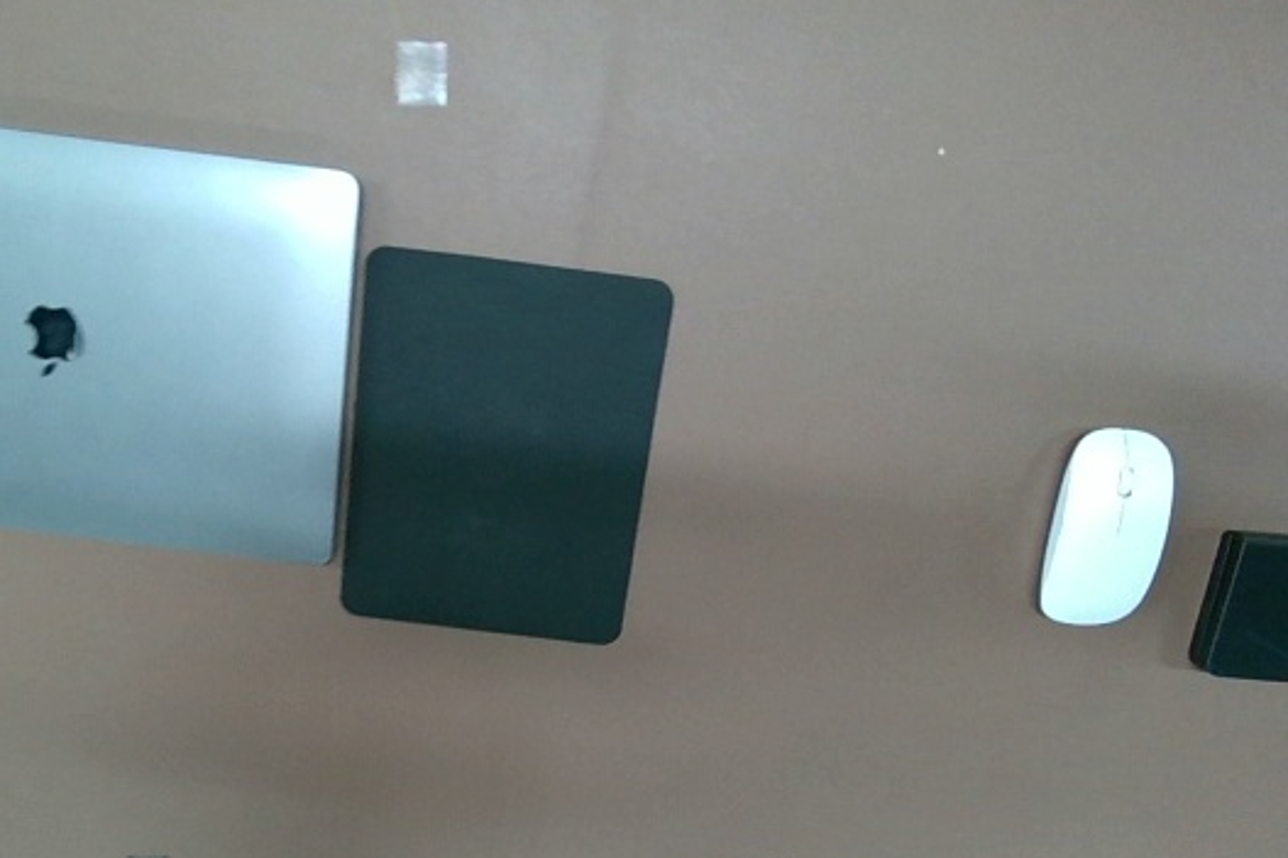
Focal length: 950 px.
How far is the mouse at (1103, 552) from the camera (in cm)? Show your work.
Real span ≈ 10.9 cm
Endpoints: (1088, 624), (1131, 431)
Span in the image = sqrt((1131 - 1088)^2 + (624 - 431)^2) = 198 px
Distance = focal length * real span / span in the image = 950 * 10.9 / 198 = 52.3 cm
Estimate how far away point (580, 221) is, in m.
0.487
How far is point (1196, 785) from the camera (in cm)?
56.9
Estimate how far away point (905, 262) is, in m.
0.489
